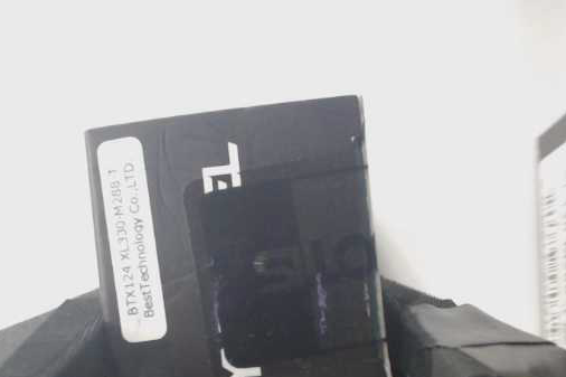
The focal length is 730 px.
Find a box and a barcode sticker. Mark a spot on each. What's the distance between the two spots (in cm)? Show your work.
Box: at (239, 280), depth ≈ 12.3 cm
Barcode sticker: at (562, 312), depth ≈ 16.2 cm
Gap in the image plane ≈ 7.3 cm
Depth gap = 16.2 - 12.3 = 3.9 cm
Total distance = √(gap in the image plane² + depth gap²) = √(7.3² + 3.9²) = 8.3 cm
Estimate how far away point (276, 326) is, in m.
0.122
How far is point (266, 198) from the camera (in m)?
0.122
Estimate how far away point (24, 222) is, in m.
0.199
